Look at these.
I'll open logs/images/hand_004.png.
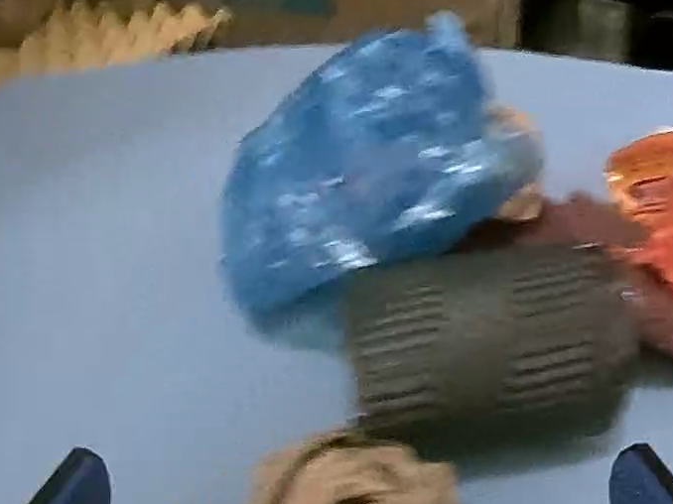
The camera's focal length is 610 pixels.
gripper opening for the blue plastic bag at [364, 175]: 60 mm
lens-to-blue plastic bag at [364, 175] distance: 161 mm
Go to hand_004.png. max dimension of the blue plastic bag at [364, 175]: 101 mm
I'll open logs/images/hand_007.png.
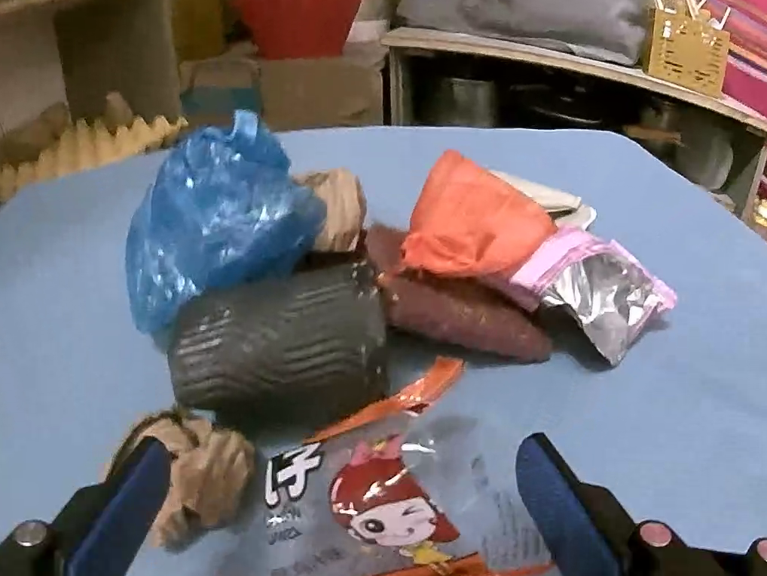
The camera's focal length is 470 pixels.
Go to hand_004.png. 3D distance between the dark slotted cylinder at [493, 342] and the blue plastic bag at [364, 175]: 56 mm
